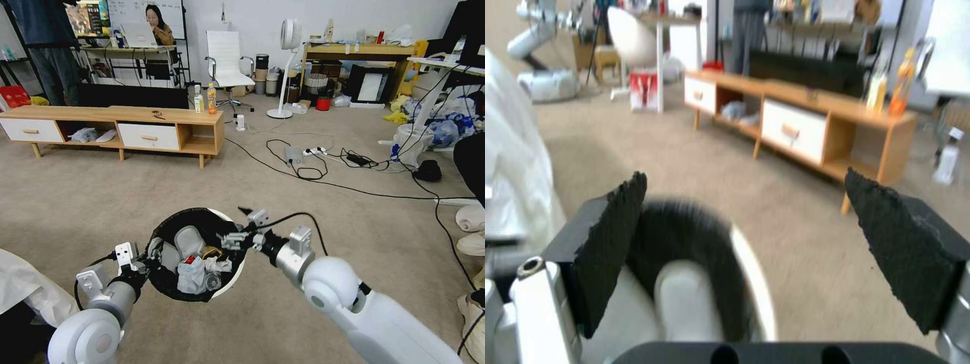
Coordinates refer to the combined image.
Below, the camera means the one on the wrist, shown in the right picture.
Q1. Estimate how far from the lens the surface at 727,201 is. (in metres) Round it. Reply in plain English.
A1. Around 1.3 m.

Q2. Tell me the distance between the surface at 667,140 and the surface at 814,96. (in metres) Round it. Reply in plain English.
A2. Straight line: 1.2 m.

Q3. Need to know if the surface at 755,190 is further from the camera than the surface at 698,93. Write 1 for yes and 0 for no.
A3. 0

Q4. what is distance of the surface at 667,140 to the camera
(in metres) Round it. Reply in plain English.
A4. Its depth is about 2.0 m.

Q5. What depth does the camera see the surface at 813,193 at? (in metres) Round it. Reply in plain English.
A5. The camera is 1.4 m from the surface at 813,193.

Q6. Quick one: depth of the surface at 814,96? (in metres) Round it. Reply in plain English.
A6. It's 1.5 m away.

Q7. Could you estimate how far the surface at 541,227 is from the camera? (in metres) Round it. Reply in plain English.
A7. The camera is 0.6 m from the surface at 541,227.

